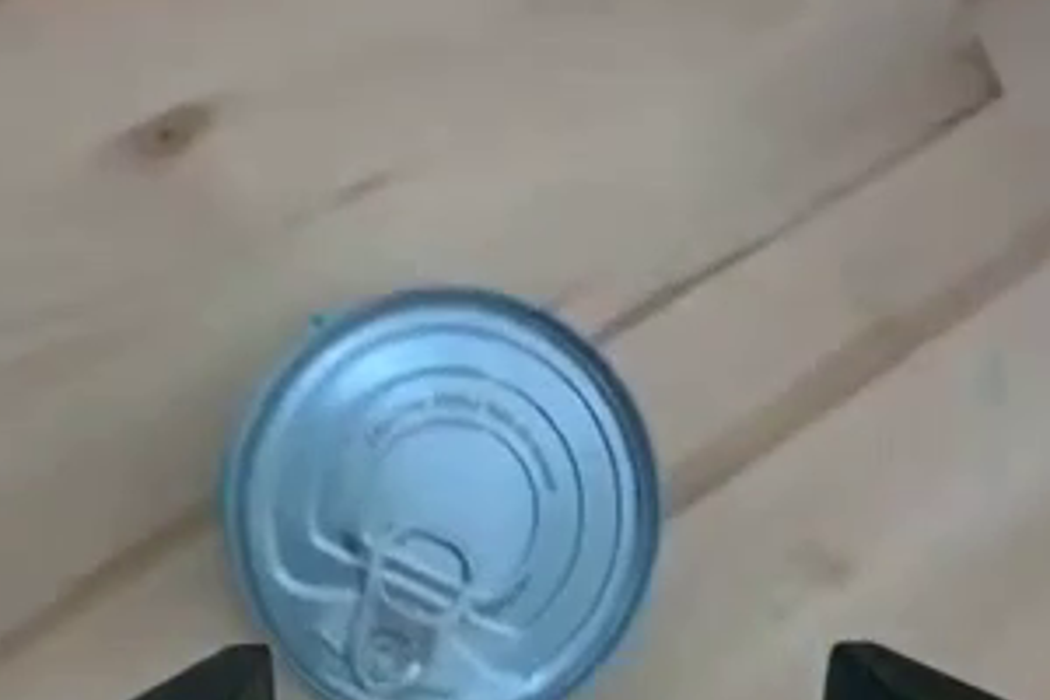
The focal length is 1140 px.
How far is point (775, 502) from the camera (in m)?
0.275
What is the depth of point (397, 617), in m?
0.212
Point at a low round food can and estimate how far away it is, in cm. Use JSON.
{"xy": [446, 512], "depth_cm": 21.6}
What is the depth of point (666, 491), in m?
0.265
